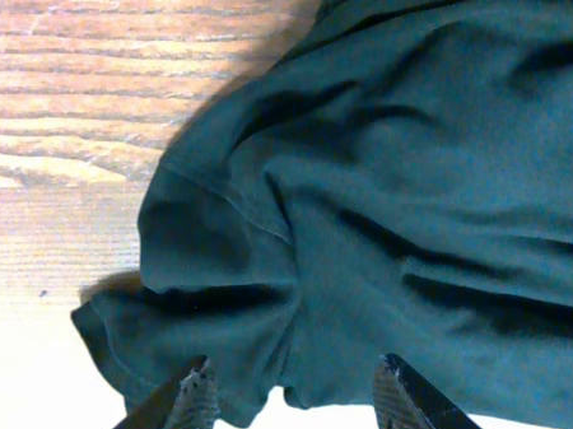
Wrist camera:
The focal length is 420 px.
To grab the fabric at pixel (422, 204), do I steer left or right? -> right
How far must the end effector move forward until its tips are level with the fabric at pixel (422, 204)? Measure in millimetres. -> 121 millimetres
